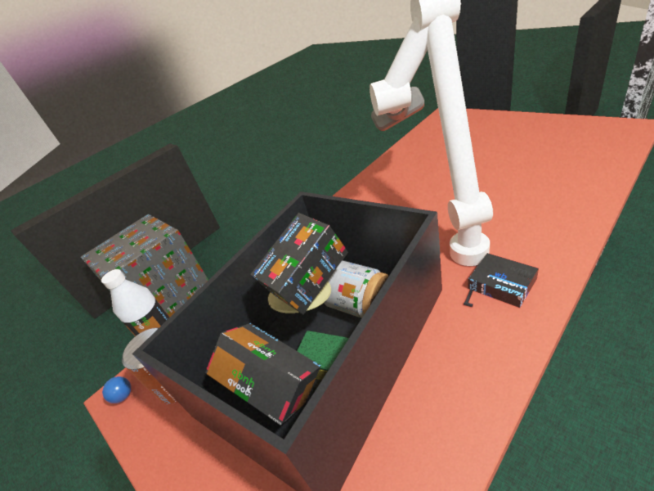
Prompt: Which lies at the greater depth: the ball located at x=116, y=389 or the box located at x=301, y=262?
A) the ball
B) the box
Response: A) the ball

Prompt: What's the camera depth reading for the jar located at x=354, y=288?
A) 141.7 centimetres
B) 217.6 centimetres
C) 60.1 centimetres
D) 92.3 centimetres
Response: C) 60.1 centimetres

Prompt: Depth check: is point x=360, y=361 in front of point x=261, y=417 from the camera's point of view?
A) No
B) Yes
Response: B) Yes

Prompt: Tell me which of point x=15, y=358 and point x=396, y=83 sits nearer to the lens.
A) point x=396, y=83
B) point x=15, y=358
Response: A) point x=396, y=83

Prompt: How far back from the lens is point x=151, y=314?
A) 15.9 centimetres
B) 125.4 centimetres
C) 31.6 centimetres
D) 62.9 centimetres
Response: D) 62.9 centimetres

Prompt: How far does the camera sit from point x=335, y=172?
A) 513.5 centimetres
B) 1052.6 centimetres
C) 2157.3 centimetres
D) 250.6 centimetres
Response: D) 250.6 centimetres

